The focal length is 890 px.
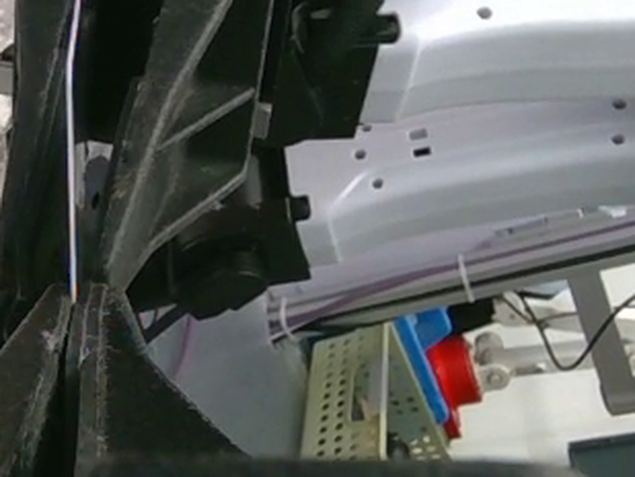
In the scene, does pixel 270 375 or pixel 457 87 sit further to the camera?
pixel 270 375

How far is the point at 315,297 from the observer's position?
867mm

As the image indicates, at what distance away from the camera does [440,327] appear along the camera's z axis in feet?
3.667

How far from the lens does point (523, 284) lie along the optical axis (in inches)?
33.02

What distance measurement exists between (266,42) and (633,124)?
0.265 m

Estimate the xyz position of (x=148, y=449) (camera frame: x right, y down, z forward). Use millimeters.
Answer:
(-15, 19, 80)

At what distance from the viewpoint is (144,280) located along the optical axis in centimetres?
48.5

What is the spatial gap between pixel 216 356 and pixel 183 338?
0.058 metres

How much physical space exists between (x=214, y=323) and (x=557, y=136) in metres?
0.358

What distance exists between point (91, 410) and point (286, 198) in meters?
0.358

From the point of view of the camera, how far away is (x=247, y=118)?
0.744ft

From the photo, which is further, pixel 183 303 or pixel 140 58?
pixel 183 303

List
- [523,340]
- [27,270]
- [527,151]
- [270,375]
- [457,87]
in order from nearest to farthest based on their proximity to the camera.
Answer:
[27,270] < [457,87] < [527,151] < [270,375] < [523,340]

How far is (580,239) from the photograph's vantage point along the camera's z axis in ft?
2.651

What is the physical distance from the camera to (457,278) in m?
0.842

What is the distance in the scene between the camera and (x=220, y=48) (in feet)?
0.704

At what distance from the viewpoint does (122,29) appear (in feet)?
0.671

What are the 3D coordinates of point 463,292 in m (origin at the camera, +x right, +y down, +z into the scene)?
(0.125, 0.048, 0.846)

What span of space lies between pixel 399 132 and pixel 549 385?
2.893 meters

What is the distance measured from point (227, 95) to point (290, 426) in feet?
2.162

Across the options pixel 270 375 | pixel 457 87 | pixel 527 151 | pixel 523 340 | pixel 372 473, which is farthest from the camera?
pixel 523 340

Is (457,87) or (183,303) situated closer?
(457,87)

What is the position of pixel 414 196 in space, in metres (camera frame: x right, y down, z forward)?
(0.044, -0.021, 0.446)
